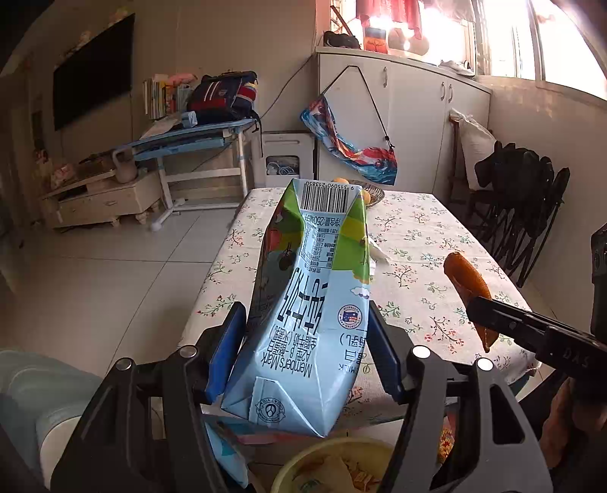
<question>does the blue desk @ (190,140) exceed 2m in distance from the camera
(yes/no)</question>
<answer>no</answer>
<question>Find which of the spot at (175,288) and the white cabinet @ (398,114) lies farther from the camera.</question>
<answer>the white cabinet @ (398,114)</answer>
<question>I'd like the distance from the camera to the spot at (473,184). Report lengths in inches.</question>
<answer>41.4in</answer>
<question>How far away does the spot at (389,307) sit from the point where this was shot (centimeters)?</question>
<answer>26.9cm</answer>
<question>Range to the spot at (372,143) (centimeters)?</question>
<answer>122.6cm</answer>
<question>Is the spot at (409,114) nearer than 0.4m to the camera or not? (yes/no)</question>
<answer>no</answer>
